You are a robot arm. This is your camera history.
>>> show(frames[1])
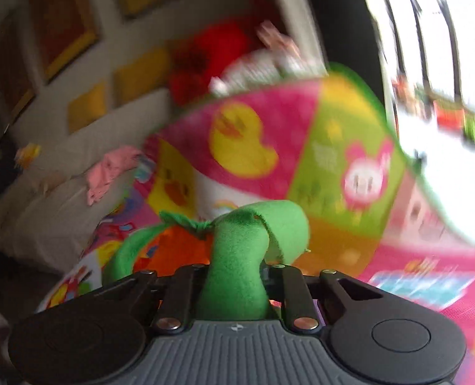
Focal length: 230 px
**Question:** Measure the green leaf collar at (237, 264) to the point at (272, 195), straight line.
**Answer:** around 31.5 cm

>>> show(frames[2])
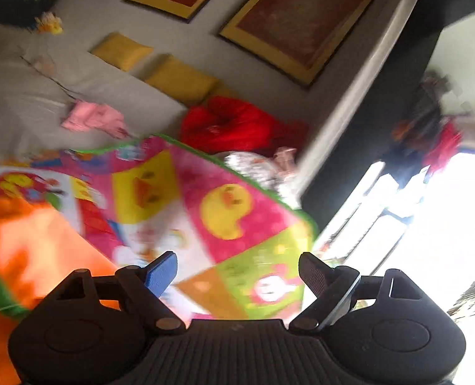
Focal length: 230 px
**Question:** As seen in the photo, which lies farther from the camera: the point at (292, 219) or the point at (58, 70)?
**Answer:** the point at (58, 70)

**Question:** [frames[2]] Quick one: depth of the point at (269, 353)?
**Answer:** around 4.3 cm

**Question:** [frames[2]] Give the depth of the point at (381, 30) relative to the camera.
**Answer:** around 75.5 cm

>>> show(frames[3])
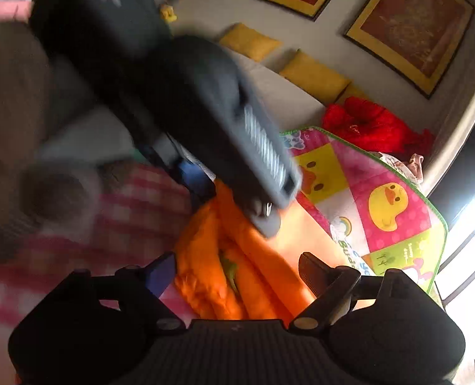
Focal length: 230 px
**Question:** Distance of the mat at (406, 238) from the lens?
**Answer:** around 48.5 cm

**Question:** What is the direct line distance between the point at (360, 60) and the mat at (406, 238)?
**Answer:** around 118.8 cm

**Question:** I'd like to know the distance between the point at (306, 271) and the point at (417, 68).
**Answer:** around 156.0 cm

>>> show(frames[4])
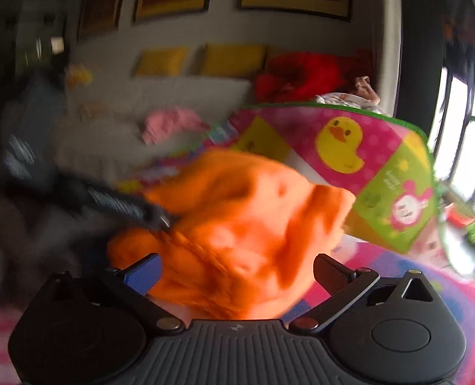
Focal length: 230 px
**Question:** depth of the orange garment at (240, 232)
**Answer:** around 17.2 cm

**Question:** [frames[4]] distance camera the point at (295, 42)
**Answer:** around 109.7 cm

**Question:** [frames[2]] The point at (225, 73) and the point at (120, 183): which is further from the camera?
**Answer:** the point at (225, 73)

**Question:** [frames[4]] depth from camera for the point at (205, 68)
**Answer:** around 124.9 cm

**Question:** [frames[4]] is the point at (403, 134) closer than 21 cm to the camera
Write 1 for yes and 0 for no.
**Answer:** 0

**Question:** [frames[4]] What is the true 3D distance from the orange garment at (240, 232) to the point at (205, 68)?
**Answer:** around 134.1 cm

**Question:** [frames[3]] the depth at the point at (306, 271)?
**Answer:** around 11.9 cm

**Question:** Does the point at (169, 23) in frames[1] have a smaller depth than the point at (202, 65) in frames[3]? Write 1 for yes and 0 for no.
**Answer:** 0

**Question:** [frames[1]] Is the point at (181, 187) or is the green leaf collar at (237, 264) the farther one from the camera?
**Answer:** the point at (181, 187)

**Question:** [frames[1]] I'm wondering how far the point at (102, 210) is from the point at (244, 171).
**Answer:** around 58.2 cm

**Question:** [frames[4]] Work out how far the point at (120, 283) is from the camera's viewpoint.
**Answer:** around 7.4 cm

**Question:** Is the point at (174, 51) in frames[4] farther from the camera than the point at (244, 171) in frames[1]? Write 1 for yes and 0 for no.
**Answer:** 1

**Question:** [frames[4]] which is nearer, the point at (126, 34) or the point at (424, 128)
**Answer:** the point at (424, 128)

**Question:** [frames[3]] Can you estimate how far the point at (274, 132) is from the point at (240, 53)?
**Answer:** around 157.9 cm

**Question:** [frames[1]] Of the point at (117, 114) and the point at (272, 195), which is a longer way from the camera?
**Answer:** the point at (117, 114)

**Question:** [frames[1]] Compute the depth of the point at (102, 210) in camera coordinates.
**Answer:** around 70.9 cm

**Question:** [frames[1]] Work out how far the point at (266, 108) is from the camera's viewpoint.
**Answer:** around 34.0 cm

